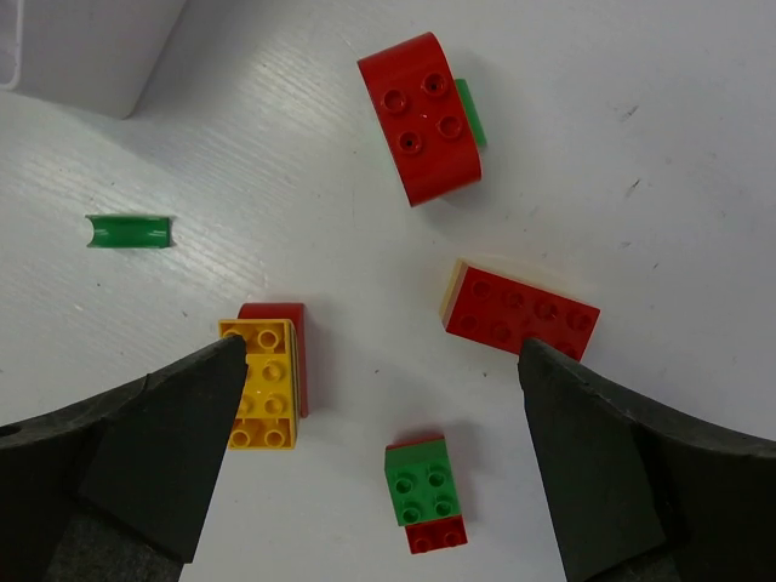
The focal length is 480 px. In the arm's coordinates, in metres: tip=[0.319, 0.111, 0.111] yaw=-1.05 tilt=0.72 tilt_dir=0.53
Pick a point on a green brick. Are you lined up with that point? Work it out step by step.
Green brick: at (421, 485)
Spot straight below the gripper: (391, 293)
Offset right in the picture ≈ 0.015 m
Offset up in the picture ≈ -0.087 m
Picture right, in the arm's axes = (cos(yaw), sin(yaw)) = (cos(-1.05), sin(-1.05)) = (0.498, -0.867)
Picture up, in the arm's axes = (-sin(yaw), cos(yaw)) = (0.867, 0.498)
Move = offset right · picture right + offset up · picture up = 0.015 · (0.498, -0.867) + (-0.087) · (0.867, 0.498) = (-0.068, -0.056) m
New position = tip + move = (0.319, 0.111) + (-0.068, -0.056) = (0.251, 0.055) m
Distance to move = √((-0.068)² + (-0.056)²) = 0.088 m
Lined up (within 0.02 m)? 0.088 ≥ 0.02, so no
